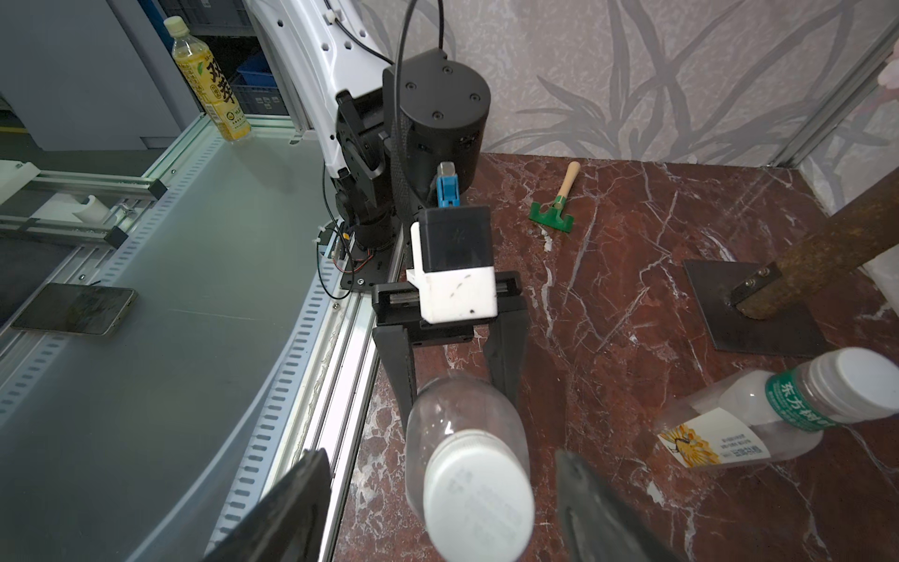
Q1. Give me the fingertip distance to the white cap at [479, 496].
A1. 2.9 cm.

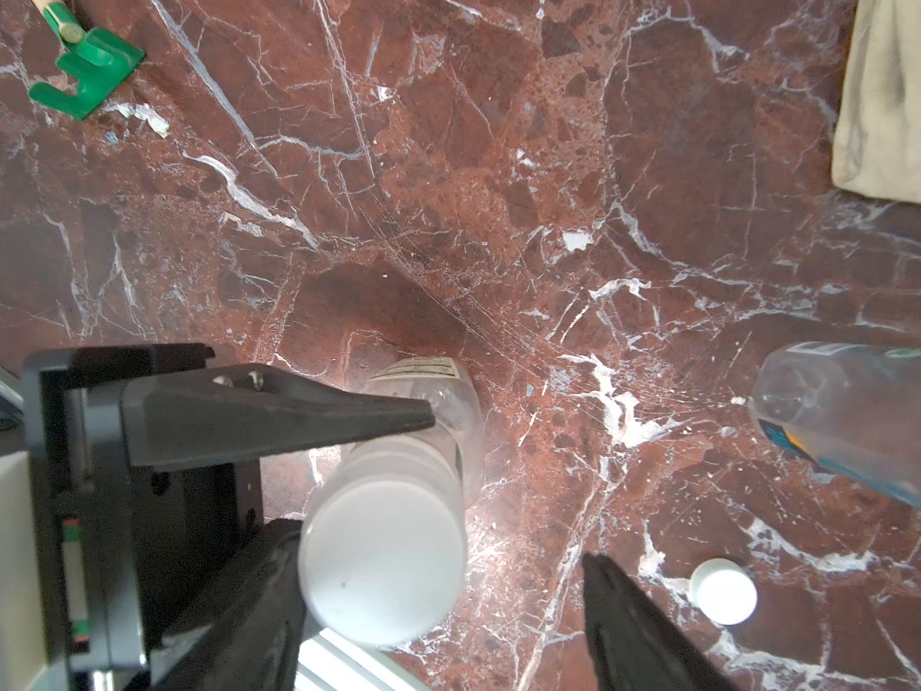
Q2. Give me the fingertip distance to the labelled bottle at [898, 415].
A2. 23.5 cm.

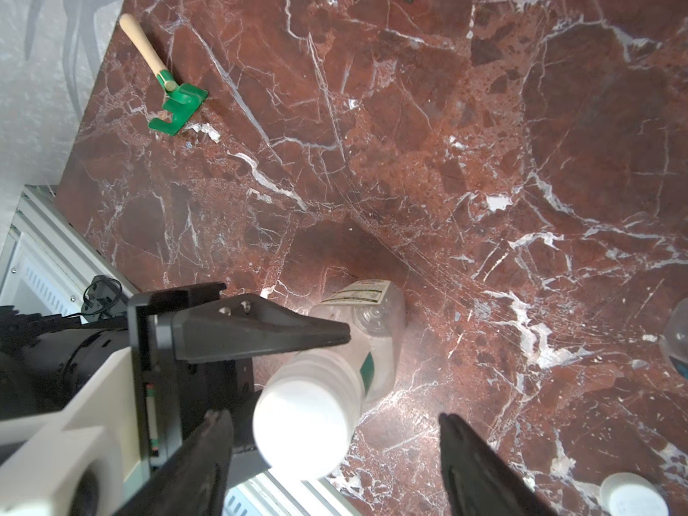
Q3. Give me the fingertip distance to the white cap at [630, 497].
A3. 31.6 cm.

